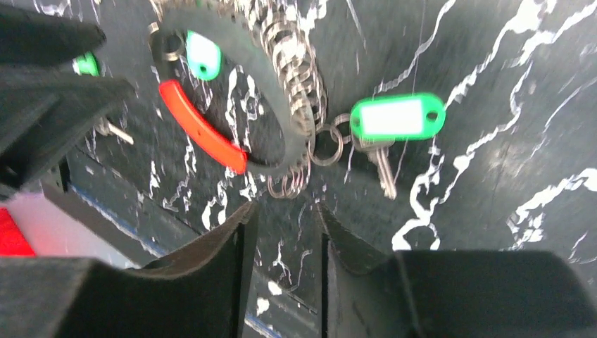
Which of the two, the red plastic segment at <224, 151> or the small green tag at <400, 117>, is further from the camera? I think the red plastic segment.
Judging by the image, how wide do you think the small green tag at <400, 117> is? Somewhere near 2.3 cm.
